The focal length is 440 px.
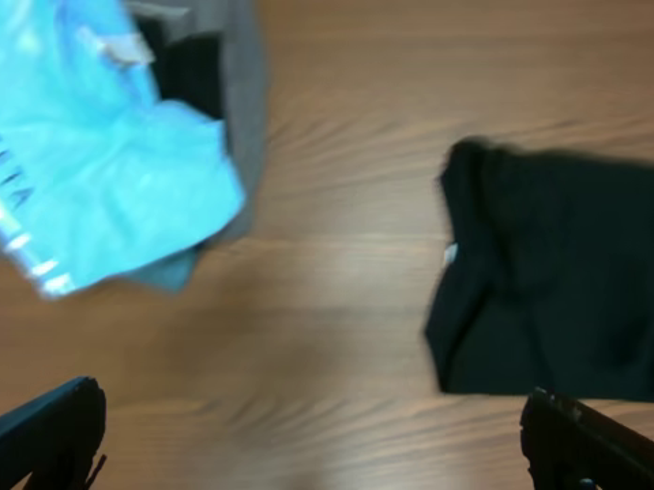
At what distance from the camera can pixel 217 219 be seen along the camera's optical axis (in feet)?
1.124

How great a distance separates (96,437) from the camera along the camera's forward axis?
0.307 feet

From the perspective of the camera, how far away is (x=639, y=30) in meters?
0.475

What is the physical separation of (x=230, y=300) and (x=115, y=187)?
0.170 m

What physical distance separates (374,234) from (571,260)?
199mm

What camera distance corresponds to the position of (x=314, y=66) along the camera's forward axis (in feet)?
1.527

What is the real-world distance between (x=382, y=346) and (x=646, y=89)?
0.388 m

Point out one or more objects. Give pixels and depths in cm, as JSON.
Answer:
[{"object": "blue shirt", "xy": [56, 136], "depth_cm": 32.2}, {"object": "small white label", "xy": [453, 252], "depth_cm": 45.3}]

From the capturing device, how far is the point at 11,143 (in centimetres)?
31.4

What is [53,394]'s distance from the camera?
8.0cm

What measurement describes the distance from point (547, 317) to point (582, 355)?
0.052 meters

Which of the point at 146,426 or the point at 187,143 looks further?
the point at 146,426

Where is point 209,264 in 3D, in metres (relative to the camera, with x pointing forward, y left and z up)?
(0.448, 0.120, -0.020)

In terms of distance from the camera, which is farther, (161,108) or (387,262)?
(387,262)

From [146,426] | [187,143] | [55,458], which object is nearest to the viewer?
[55,458]

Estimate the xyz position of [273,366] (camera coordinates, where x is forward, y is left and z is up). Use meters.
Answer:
(0.442, 0.054, -0.122)

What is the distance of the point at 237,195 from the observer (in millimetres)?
342

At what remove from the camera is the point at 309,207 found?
17.88 inches
